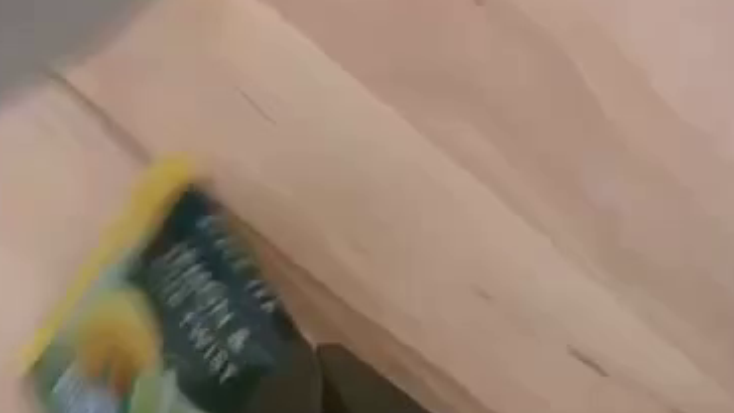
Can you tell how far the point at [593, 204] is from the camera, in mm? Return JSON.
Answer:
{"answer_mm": 174}
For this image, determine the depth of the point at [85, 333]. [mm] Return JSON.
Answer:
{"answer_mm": 156}
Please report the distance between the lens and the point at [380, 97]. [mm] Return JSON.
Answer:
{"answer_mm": 168}
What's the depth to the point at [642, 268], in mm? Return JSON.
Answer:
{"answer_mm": 175}
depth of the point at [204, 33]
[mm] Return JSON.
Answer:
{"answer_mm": 164}
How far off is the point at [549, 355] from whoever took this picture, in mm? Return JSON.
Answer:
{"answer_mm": 171}
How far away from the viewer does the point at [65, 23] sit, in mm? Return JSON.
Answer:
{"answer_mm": 158}
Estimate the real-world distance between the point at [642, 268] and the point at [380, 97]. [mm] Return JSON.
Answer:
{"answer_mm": 78}
